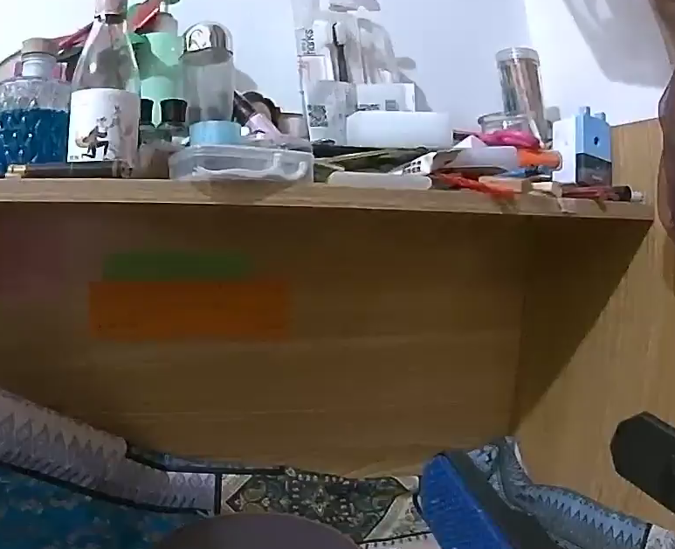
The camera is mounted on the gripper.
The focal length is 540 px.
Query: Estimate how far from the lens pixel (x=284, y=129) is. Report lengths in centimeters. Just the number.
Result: 49.4
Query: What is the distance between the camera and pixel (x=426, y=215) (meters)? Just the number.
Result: 0.610
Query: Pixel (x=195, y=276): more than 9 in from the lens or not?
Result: Yes.
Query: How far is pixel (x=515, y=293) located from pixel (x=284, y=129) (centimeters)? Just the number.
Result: 35.7
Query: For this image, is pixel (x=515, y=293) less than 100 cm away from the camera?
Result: Yes.
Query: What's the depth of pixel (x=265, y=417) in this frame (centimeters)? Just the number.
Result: 56.5
